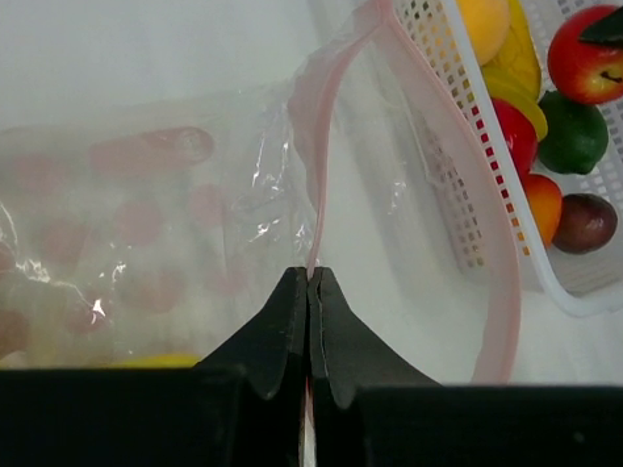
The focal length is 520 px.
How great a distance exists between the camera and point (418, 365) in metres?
0.39

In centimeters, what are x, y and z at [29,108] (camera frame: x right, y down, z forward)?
(-16.6, -7.3, 29.5)

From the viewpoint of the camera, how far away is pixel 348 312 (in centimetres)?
11.2

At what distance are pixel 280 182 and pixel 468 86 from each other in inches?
5.95

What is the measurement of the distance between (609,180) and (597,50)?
0.550ft

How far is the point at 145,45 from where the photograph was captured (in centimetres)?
34.1

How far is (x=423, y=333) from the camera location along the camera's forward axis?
40.4 centimetres

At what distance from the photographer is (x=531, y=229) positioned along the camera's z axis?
1.100 feet

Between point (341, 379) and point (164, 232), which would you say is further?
point (164, 232)

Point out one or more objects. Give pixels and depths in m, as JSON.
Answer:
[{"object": "apple", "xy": [594, 57], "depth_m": 0.400}]

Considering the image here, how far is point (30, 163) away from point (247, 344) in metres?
0.26

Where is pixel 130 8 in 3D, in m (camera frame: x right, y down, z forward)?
(-0.124, -0.154, 0.343)

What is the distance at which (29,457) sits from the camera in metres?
0.03

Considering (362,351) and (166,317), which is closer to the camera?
(362,351)

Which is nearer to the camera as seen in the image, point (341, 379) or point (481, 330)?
point (341, 379)

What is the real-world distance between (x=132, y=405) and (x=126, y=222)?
0.30m

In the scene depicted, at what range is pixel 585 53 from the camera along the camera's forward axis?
1.326 ft

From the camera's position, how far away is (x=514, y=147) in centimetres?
39.8
